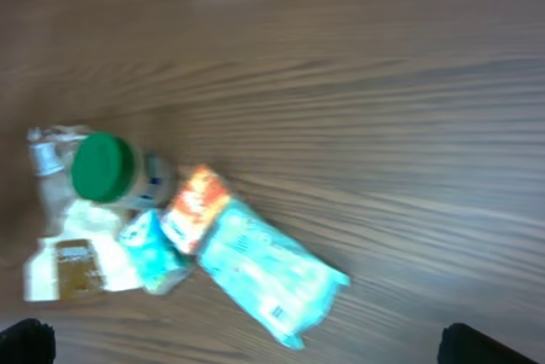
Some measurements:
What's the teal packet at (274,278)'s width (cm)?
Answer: 7.5
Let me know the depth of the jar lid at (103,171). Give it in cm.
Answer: 35.9
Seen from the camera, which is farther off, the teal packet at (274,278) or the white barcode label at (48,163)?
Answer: white barcode label
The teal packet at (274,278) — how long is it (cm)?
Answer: 11.8
